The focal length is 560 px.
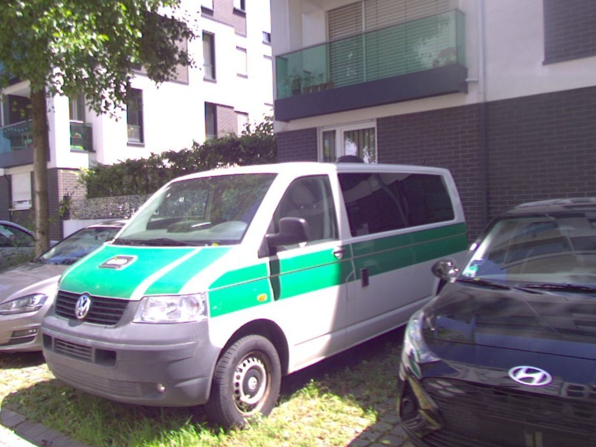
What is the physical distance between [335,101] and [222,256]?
7.59 metres

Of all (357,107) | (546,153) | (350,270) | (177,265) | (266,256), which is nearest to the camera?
(177,265)

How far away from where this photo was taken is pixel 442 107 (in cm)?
1016

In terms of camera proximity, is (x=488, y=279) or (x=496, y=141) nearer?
(x=488, y=279)

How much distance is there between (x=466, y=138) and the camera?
9988mm

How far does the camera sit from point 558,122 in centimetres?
933

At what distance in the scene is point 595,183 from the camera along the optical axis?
8.90 meters

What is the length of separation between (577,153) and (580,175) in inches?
15.6

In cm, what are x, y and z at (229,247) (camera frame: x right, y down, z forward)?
(-48, 16, 383)

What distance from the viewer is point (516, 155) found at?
9.82 m

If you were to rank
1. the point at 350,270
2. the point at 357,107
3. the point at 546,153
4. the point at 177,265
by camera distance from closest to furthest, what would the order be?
the point at 177,265, the point at 350,270, the point at 546,153, the point at 357,107

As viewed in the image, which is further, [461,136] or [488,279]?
[461,136]

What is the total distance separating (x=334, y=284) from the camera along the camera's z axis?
464 centimetres

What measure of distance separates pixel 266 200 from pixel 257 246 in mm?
419

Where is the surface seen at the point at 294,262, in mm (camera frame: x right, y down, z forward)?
(-38, 288, 4260)

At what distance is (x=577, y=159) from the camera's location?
921cm

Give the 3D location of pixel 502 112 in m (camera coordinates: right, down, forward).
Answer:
(3.42, -1.81, 9.80)

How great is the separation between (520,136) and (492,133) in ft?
1.68

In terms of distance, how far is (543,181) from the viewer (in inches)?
367

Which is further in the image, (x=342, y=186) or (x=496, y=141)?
(x=496, y=141)

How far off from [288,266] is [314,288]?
1.10ft

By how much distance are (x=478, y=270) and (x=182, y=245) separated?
6.66 ft

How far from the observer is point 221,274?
367 centimetres
